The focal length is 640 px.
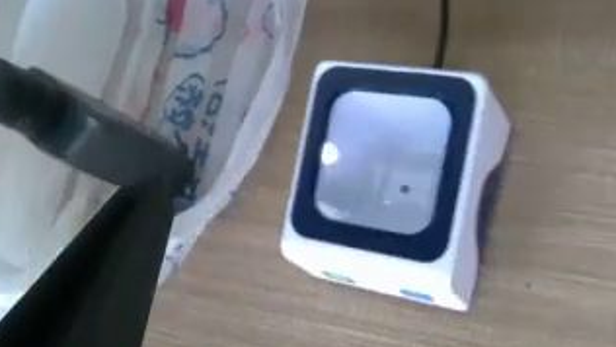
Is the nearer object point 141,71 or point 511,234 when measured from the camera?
point 511,234

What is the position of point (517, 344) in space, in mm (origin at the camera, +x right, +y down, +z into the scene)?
(110, 89, 320)

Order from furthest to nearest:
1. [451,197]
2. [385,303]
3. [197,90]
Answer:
1. [197,90]
2. [385,303]
3. [451,197]

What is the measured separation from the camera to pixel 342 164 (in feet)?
1.065

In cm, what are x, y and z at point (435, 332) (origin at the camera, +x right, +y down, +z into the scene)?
(7.1, 8.7, 34.0)

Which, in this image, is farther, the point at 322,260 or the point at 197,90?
the point at 197,90

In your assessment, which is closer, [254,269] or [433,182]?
[433,182]

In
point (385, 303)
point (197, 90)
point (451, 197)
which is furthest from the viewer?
point (197, 90)

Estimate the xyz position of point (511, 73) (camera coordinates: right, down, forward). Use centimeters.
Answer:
(12.0, -5.9, 36.9)

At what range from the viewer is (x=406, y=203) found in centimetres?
30.5

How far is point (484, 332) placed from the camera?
1.080ft

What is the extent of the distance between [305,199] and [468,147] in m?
0.087

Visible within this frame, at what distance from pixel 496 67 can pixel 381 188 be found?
4.71 inches

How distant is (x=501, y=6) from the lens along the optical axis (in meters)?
0.385

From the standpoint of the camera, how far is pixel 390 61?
1.323 feet

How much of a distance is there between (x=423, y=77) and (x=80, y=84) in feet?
0.905

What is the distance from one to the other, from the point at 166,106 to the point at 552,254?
0.910 ft

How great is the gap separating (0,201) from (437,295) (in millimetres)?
315

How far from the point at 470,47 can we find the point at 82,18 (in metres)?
0.277

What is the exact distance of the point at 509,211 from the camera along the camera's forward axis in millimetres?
344

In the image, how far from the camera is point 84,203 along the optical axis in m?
0.456

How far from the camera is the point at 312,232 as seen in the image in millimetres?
323

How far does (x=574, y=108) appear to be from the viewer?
1.139 feet
